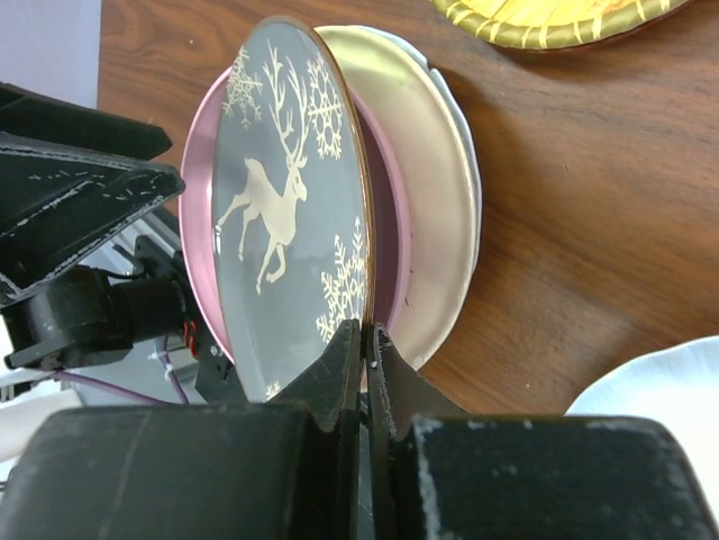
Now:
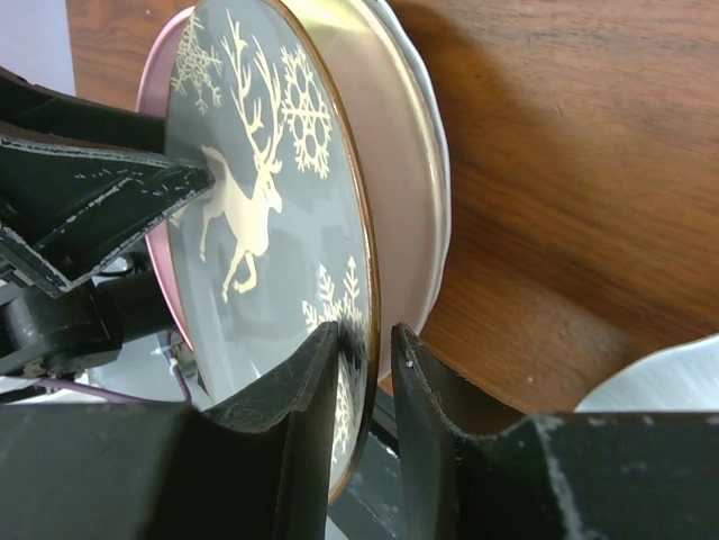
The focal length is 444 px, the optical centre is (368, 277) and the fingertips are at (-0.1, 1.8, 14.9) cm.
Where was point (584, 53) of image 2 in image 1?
[587, 126]
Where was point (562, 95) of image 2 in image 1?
[568, 156]
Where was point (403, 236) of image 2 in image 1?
[439, 260]
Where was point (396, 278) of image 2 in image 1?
[427, 296]
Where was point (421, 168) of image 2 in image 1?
[464, 204]
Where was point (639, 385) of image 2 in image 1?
[615, 389]
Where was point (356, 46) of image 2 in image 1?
[413, 97]
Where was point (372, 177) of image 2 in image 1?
[416, 206]
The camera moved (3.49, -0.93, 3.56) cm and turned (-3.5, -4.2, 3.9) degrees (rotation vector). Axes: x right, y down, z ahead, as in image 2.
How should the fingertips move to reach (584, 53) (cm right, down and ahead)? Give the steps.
In image 1: (587, 126)
Lens distortion: small
Corrected for the turn = (587, 126) rotated by (3.5, 4.2, -3.9) degrees = (623, 71)
Disparity in x = 623 − 584 = 39 px
Pixels from centre = 623 − 368 = 255 px
Depth = (focal length × move right − pixels from centre × move ahead) / disparity = (444 × 3.49 − 255 × 3.56) / 39 = (1549.56 − 907.8) / 39 = 641.76 / 39 = 16.5 cm
Right of the camera ≈ 8.2 cm
Down from the camera ≈ -8.4 cm
Offset = (right, down, depth) − fingertips = (8.2, -8.4, 16.5) − (-0.1, 1.8, 14.9) = (8.3, -10.2, 1.6) cm
Between the fingers? no
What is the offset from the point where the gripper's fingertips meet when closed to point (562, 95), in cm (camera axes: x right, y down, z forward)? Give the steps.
In image 1: (568, 156)
Lens distortion: small
Corrected for the turn = (568, 156) rotated by (3.5, 4.2, -3.9) degrees = (603, 106)
Disparity in x = 603 − 562 = 41 px
Pixels from centre = 603 − 368 = 235 px
Depth = (focal length × move right − pixels from centre × move ahead) / disparity = (444 × 3.49 − 235 × 3.56) / 41 = (1549.56 − 836.6) / 41 = 712.96 / 41 = 17.4 cm
Right of the camera = (x − centre x) × depth / focal length = (562 − 368) × 17.4 / 444 = 7.6 cm
Down from the camera = (y − centre y) × depth / focal length = (95 − 277) × 17.4 / 444 = -7.1 cm
Offset = (right, down, depth) − fingertips = (7.6, -7.1, 17.4) − (-0.1, 1.8, 14.9) = (7.7, -8.9, 2.5) cm
Between the fingers? no
